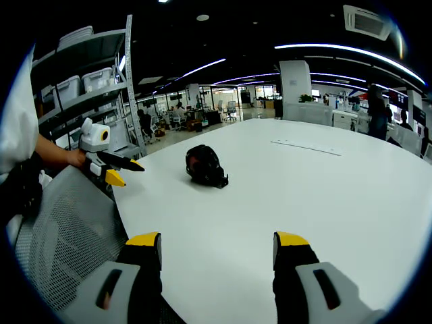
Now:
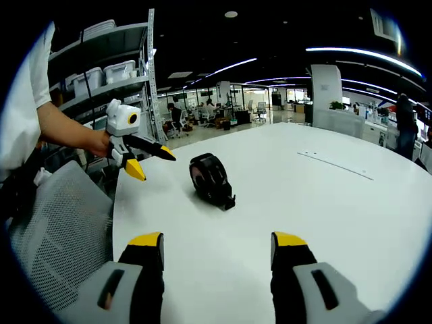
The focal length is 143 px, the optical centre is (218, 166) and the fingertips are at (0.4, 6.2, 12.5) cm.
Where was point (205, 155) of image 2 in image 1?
[199, 146]
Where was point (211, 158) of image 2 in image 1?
[205, 148]
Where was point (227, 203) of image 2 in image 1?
[221, 182]
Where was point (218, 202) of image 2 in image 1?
[214, 182]
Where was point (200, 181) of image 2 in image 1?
[198, 166]
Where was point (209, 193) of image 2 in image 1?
[206, 176]
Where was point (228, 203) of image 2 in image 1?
[222, 181]
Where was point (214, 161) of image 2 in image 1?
[209, 149]
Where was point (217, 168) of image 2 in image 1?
[212, 154]
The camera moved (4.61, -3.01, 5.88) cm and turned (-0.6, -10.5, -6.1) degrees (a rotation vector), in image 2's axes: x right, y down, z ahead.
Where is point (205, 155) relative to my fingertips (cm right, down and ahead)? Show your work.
In image 1: (199, 146)
Lens distortion: small
Without the rotation = (199, 146) rotated by (0.6, 10.5, 6.1) degrees = (228, 144)
Disparity in x = 228 − 205 = 23 px
Pixels from centre = 228 − 218 = 10 px
Depth = (focal length × move right − pixels from centre × move ahead) ÷ disparity = (143 × 4.61 − 10 × 5.88) ÷ 23 = (659.23 − 58.8) ÷ 23 = 600.43 ÷ 23 = 26.1 cm
Right of the camera = (x − centre x) × depth ÷ focal length = (205 − 218) × 26.1 ÷ 143 = -2.4 cm
Down from the camera = (y − centre y) × depth ÷ focal length = (155 − 166) × 26.1 ÷ 143 = -2.0 cm
From the fingertips = (right, down, depth) − fingertips = (-2.4, -2.0, 26.1) − (0.4, 6.2, 12.5) = (-2.8, -8.2, 13.6) cm
Is that point where the fingertips would close? no
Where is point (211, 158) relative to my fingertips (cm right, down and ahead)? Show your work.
In image 1: (205, 148)
Lens distortion: small
Without the rotation = (205, 148) rotated by (0.6, 10.5, 6.1) degrees = (233, 147)
Disparity in x = 233 − 211 = 22 px
Pixels from centre = 233 − 218 = 15 px
Depth = (focal length × move right − pixels from centre × move ahead) ÷ disparity = (143 × 4.61 − 15 × 5.88) ÷ 22 = (659.23 − 88.2) ÷ 22 = 571.03 ÷ 22 = 26.0 cm
Right of the camera = (x − centre x) × depth ÷ focal length = (211 − 218) × 26.0 ÷ 143 = -1.3 cm
Down from the camera = (y − centre y) × depth ÷ focal length = (158 − 166) × 26.0 ÷ 143 = -1.5 cm
From the fingertips = (right, down, depth) − fingertips = (-1.3, -1.5, 26.0) − (0.4, 6.2, 12.5) = (-1.7, -7.7, 13.5) cm
Is that point where the fingertips would close? no
